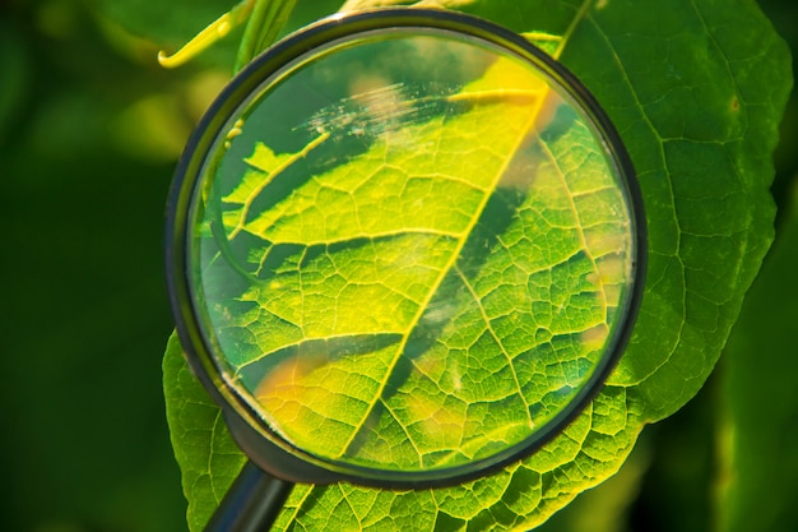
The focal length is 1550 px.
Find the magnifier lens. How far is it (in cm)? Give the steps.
Pixel: (412, 253)
Edges: (324, 463), (500, 42)
Size in the image = √((500 - 324)² + (463 - 42)²) = 456 px
Actual size ≈ 7.3 cm
Depth = focal length · actual size / size in the image = 1550 · 7.3 / 456 = 24.8 cm
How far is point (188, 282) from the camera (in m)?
0.236
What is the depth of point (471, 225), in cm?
25.1
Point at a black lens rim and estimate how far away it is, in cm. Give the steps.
Pixel: (180, 249)
Edges: (256, 463), (493, 23)
Size in the image = √((493 - 256)² + (463 - 23)²) = 500 px
Actual size ≈ 7.6 cm
Depth = focal length · actual size / size in the image = 1550 · 7.6 / 500 = 23.6 cm
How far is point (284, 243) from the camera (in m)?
0.248
